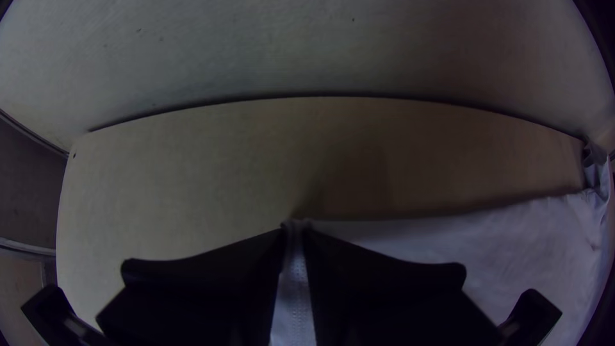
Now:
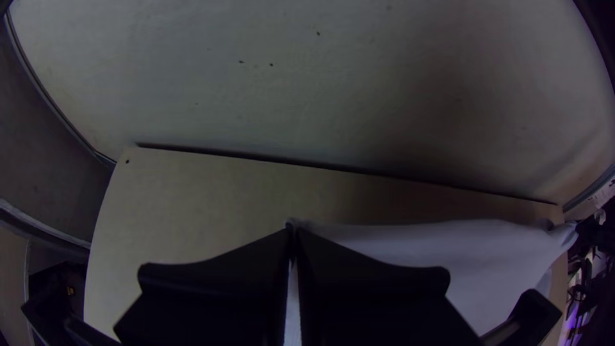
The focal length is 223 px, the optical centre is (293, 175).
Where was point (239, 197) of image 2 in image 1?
[179, 170]
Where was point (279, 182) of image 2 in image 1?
[242, 131]
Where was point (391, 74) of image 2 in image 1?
out of view
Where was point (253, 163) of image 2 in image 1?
[200, 110]
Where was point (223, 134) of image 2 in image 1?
[152, 78]
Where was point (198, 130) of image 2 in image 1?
[123, 86]
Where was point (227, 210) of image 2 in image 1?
[163, 197]
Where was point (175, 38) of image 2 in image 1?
out of view
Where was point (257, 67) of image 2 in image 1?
out of view
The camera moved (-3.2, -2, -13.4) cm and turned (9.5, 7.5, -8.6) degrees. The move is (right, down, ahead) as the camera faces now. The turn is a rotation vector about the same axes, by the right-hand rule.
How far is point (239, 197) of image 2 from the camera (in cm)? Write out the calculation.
In image 1: (179, 170)
Lens distortion: too large to triangulate
Estimated depth ≈ 26.3 cm
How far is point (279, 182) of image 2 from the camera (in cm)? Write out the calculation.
In image 1: (242, 131)
Lens distortion: small
Corrected for the turn = (242, 131) rotated by (-9.5, -7.5, 8.6) degrees = (216, 158)
Shift in x = 216 − 279 = -63 px
Pixels from centre = 216 − 293 = -77 px
Depth = (focal length × move right − pixels from centre × move ahead) / shift = (223 × (-3.2) − (-77) × (-13.4)) / (-63) = (-713.6 − 1031.8) / (-63) = -1745.4 / (-63) = 27.7 cm
